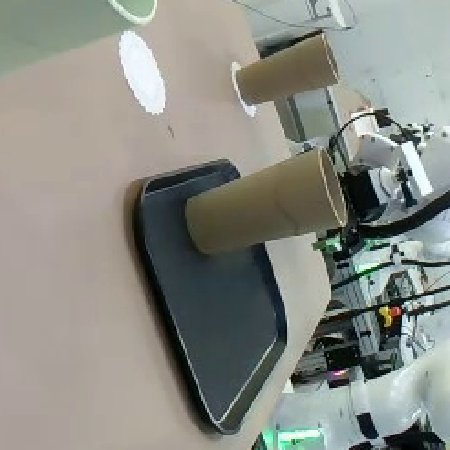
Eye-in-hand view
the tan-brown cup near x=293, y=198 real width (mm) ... 67
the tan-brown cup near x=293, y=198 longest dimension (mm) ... 166
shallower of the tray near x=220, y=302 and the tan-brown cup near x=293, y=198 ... tan-brown cup
